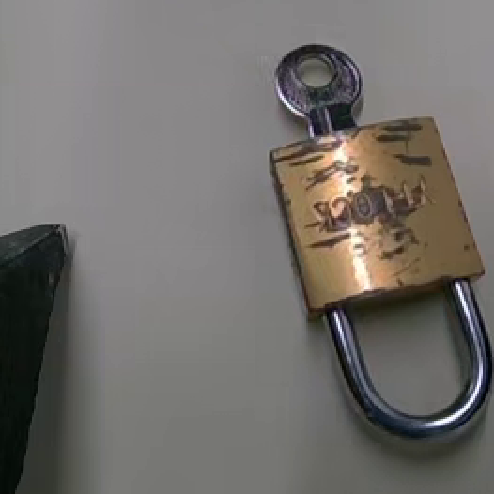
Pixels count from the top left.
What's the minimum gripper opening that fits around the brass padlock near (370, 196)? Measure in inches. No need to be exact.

Around 1 inch, I'd say.

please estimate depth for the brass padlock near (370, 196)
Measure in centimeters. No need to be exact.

Around 10 centimeters.

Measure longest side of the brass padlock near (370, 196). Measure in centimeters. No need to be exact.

6 centimeters or so.

